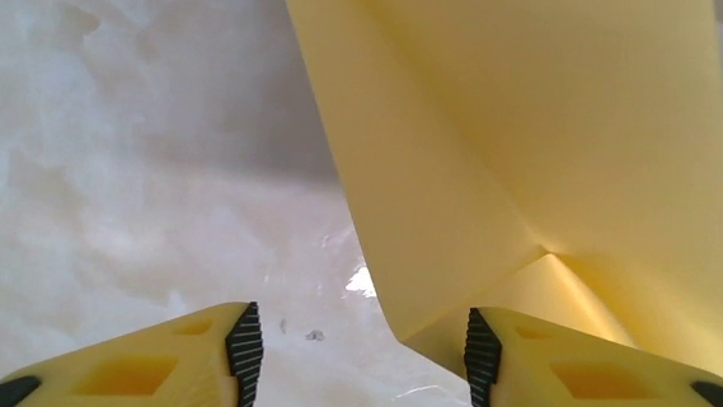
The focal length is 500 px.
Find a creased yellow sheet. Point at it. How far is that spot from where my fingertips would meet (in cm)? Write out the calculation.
Where the fingertips would meet: at (364, 329), depth ~ 9.4 cm
Creased yellow sheet: at (500, 3), depth ~ 11.4 cm
Forward = object depth - fingertip depth = 11.4 - 9.4 = 2.0 cm
Right of the fingertips ~ 3.1 cm
Down from the fingertips ~ -6.7 cm
Straight-line distance = sqrt(forward**2 + right**2 + down**2) = sqrt(2.0**2 + 3.1**2 + (-6.7)**2) = 7.6 cm
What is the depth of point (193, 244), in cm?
14.6
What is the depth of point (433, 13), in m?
0.118
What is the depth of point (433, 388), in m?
0.140
